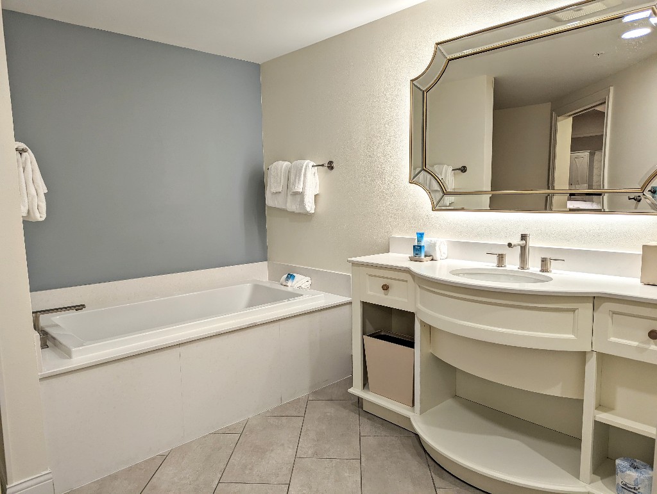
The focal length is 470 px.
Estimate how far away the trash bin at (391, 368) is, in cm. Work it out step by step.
Opposite edges: (389, 332), (389, 399)
Real size ≈ 33.9 cm
Size in the image = 399 − 332 = 67 px
Depth = focal length × real size ÷ size in the image = 470 × 33.9 ÷ 67 = 237.8 cm
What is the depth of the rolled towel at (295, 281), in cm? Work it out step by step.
Opposite edges: (281, 278), (311, 284)
Real size ≈ 21.7 cm
Size in the image = √((311 − 281)² + (284 − 278)²) = 31 px
Depth = focal length × real size ÷ size in the image = 470 × 21.7 ÷ 31 = 329.0 cm
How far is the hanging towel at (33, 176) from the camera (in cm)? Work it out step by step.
Opposite edges: (24, 144), (31, 221)
Real size ≈ 38.3 cm
Size in the image = √((31 − 24)² + (221 − 144)²) = 77 px
Depth = focal length × real size ÷ size in the image = 470 × 38.3 ÷ 77 = 233.8 cm
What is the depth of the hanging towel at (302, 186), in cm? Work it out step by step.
Opposite edges: (304, 160), (302, 213)
Real size ≈ 36.5 cm
Size in the image = √((304 − 302)² + (213 − 160)²) = 53 px
Depth = focal length × real size ÷ size in the image = 470 × 36.5 ÷ 53 = 323.7 cm
